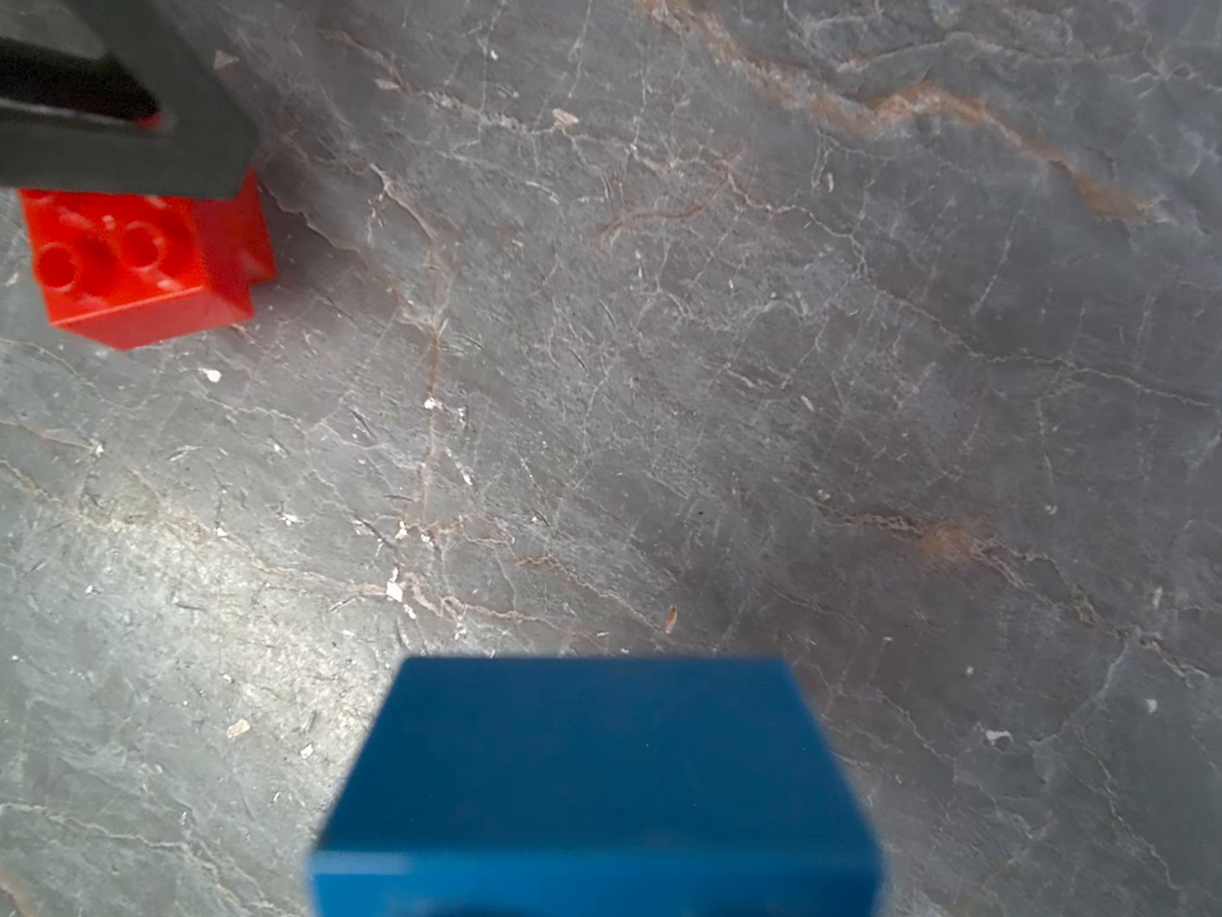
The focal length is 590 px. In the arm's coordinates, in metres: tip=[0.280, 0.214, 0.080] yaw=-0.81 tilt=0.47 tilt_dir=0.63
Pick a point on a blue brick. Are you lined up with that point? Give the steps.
Blue brick: pixel (705, 880)
Spot straight below the gripper: (570, 709)
Gap right in the image ≈ 0.008 m
Gap up in the image ≈ 0.020 m (measured in the arm's xy plane; from this camera angle, the point appears below the landing spot)
Image right, in the arm's axes = (cos(yaw), sin(yaw)) = (cos(-0.81), sin(-0.81)) = (0.689, -0.724)
Image up, in the arm's axes = (-sin(yaw), cos(yaw)) = (0.724, 0.689)
Move = gap right · image right + gap up · image up = 0.008 · (0.689, -0.724) + 0.020 · (0.724, 0.689) = (0.020, 0.008) m
New position = tip + move = (0.280, 0.214) + (0.020, 0.008) = (0.300, 0.222) m
Distance to move = √(0.020² + 0.008²) = 0.022 m
Lined up (within 0.02 m)? 0.022 ≥ 0.02, so no
